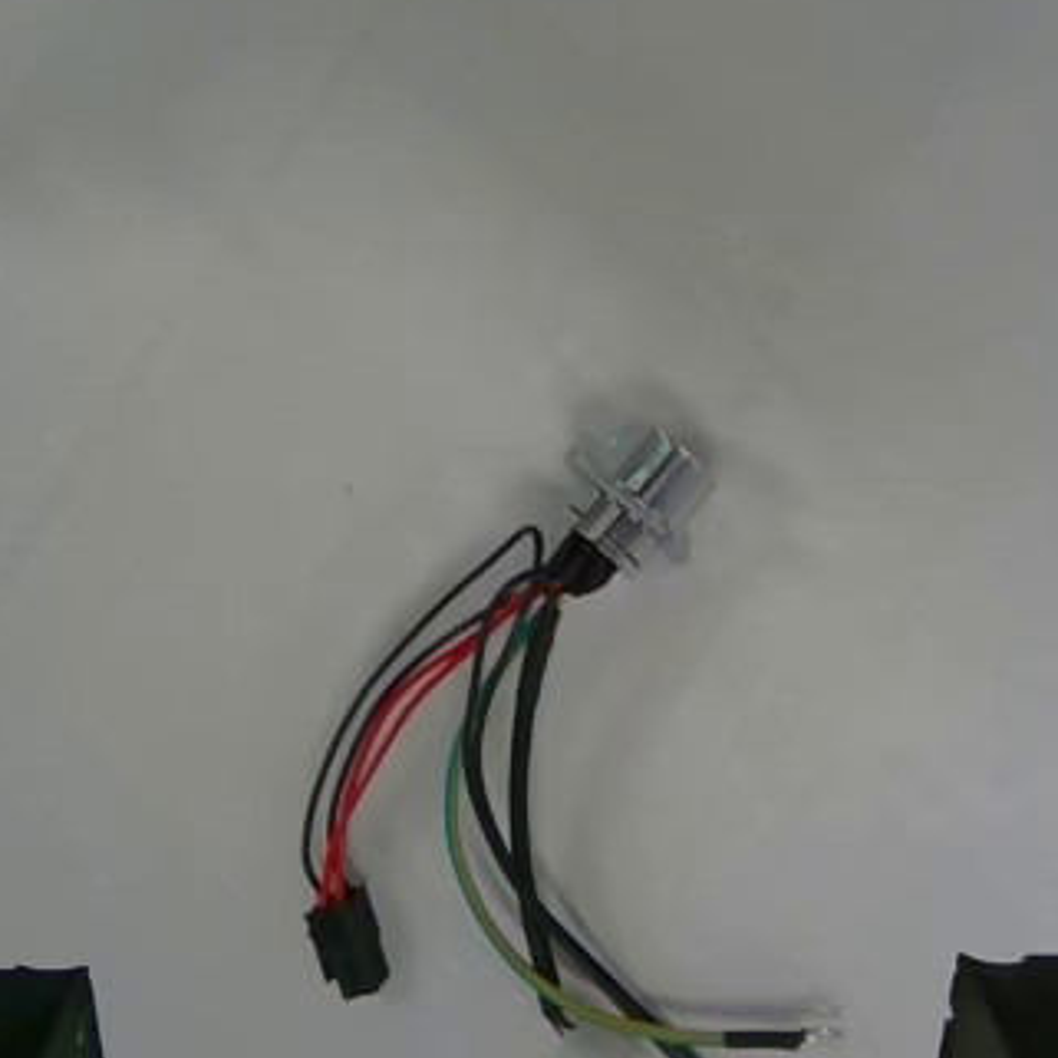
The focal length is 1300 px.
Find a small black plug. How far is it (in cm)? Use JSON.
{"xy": [347, 940], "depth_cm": 32.3}
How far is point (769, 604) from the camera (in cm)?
30.2
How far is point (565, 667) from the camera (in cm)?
31.6
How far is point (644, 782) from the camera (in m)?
0.31
